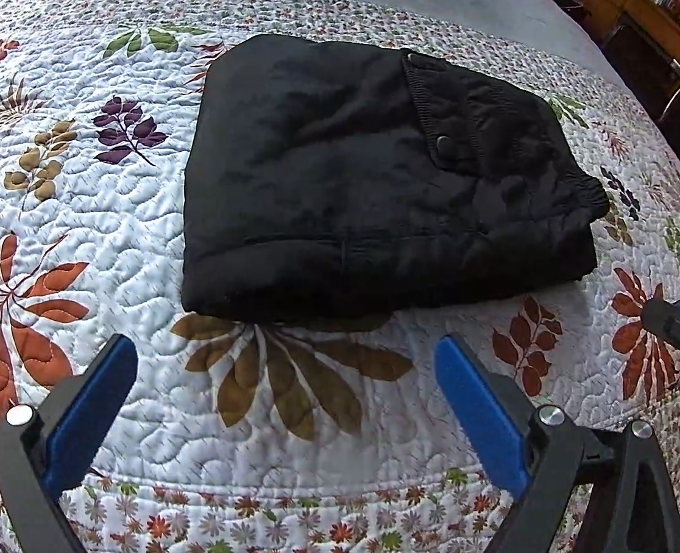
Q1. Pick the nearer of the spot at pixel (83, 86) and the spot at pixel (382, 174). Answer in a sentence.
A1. The nearer to the camera, of the spot at pixel (83, 86) and the spot at pixel (382, 174), is the spot at pixel (382, 174).

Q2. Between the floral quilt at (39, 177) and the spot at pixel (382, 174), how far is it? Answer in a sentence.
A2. The estimated distance from the floral quilt at (39, 177) to the spot at pixel (382, 174) is 25.3 cm.

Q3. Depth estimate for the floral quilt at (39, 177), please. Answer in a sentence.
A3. The floral quilt at (39, 177) is at a depth of 21.2 cm.

